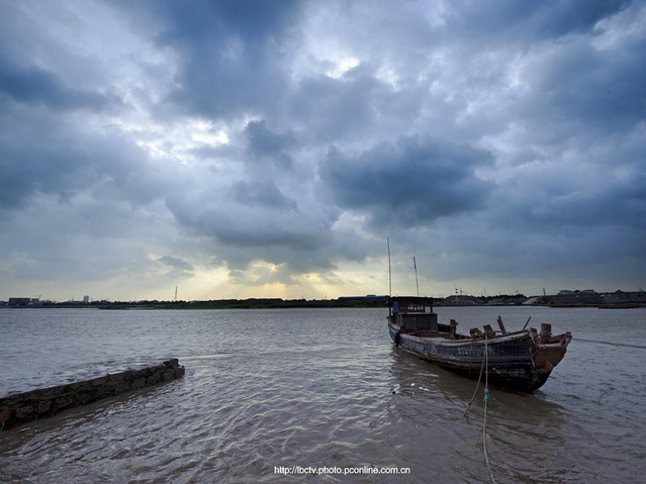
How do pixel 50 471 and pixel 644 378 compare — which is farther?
pixel 644 378

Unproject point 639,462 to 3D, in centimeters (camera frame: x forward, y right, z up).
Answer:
(605, 653, -460)

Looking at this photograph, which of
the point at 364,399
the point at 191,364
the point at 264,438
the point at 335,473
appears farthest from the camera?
the point at 191,364

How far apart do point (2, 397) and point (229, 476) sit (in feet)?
24.6

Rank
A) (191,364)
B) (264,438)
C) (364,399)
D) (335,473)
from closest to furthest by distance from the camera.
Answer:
(335,473) < (264,438) < (364,399) < (191,364)

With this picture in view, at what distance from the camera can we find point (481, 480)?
546 cm

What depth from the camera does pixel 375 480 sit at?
18.1 feet

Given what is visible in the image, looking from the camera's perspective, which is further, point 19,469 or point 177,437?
point 177,437

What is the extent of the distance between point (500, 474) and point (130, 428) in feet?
29.3

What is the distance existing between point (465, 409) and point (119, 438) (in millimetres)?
9884

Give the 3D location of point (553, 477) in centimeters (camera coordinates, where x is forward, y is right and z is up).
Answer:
(551, 430, -443)

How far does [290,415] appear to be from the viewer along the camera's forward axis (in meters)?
9.03

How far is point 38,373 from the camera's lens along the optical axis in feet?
46.4

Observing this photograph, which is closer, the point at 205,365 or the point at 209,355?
the point at 205,365

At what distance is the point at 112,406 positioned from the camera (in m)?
10.4

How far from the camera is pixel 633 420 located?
8355 millimetres

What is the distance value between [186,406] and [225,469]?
515 centimetres

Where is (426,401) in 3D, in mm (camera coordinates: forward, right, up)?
(10574, 3634, -5693)

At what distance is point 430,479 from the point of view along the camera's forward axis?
18.0 ft

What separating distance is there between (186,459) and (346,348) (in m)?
18.5

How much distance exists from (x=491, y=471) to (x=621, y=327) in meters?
48.1

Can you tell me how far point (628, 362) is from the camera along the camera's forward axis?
16824 millimetres

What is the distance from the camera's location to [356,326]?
48.1 m
